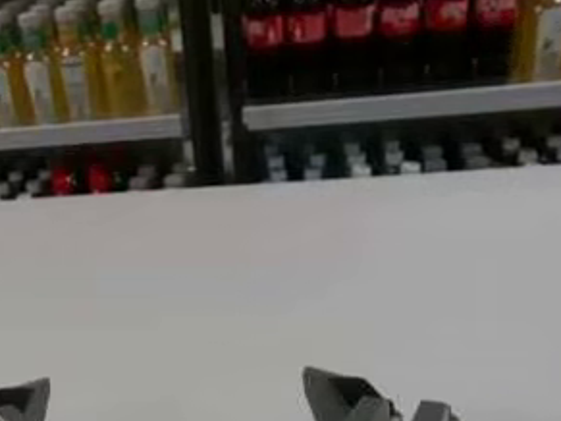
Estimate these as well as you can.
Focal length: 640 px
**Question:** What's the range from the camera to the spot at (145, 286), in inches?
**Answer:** 18.8

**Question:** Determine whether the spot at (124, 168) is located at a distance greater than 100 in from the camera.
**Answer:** No.

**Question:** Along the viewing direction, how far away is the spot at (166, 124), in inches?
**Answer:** 43.6

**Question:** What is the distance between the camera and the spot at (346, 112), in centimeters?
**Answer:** 110.3

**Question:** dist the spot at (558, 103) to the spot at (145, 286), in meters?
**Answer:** 0.849

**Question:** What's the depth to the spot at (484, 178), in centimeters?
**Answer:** 61.9

